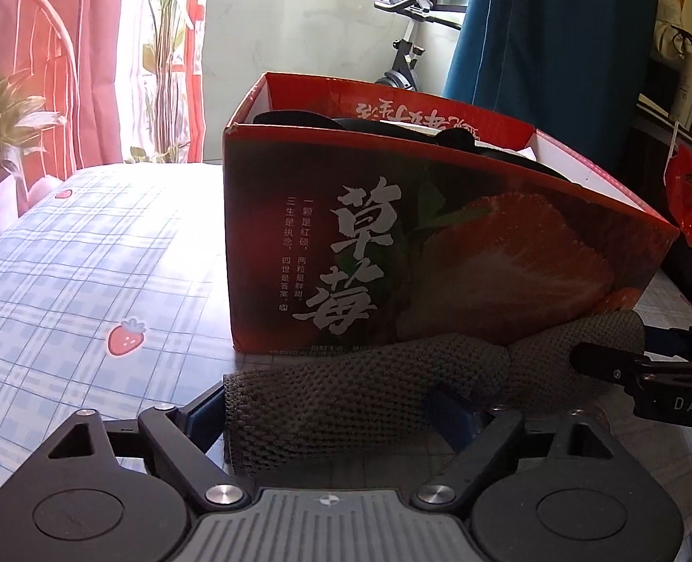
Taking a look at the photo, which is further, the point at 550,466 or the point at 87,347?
the point at 87,347

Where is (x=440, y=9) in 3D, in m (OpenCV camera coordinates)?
(0.536, -1.511, 1.525)

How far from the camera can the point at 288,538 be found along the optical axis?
0.05 m

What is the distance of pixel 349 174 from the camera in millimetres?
140

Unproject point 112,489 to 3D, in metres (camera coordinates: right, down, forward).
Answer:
(-0.045, 0.039, 0.050)

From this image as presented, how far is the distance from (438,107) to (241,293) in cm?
28.7

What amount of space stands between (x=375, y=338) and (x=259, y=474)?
0.321ft

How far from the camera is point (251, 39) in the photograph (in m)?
1.49

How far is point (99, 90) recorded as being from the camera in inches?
15.77

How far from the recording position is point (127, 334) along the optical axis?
19.5 centimetres

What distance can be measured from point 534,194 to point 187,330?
209 millimetres

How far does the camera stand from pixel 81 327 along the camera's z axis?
190 mm

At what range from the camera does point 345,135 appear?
130mm

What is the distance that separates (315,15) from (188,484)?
81.10 inches

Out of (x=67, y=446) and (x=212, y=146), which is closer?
(x=67, y=446)

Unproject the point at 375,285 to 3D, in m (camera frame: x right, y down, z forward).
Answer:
(0.014, 0.002, 0.176)

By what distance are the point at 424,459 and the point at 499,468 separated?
10.6cm

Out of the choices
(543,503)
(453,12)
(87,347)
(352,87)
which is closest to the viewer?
(543,503)

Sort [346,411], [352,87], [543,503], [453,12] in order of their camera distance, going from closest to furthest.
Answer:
[543,503]
[346,411]
[352,87]
[453,12]

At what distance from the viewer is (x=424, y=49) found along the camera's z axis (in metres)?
1.44

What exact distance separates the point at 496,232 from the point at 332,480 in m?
0.14

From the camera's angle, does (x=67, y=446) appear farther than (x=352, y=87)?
No

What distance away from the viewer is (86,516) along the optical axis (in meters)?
0.04
